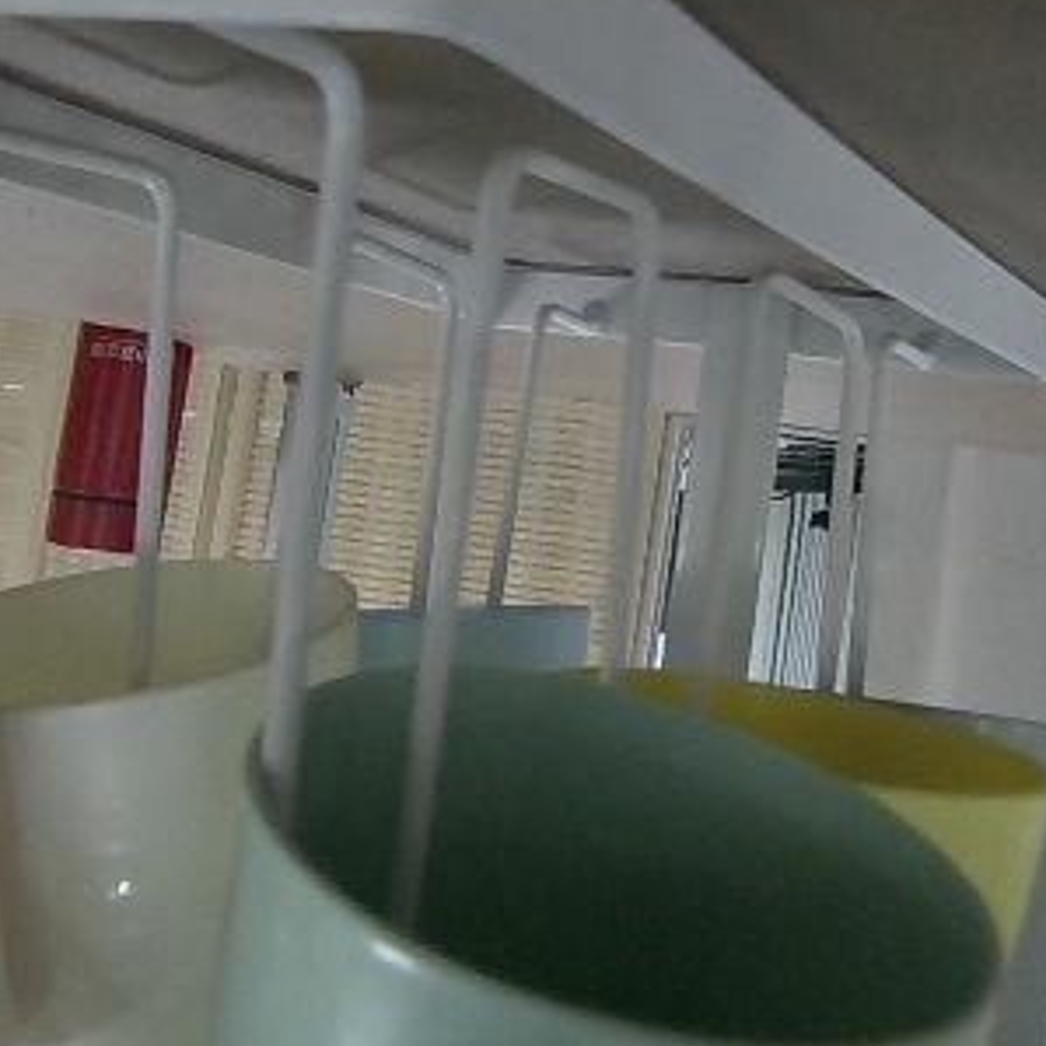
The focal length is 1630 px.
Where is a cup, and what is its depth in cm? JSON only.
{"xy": [690, 967], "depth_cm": 19.2}
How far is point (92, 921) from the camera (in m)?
0.225
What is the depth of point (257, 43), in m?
0.139
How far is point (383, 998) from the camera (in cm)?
14.0
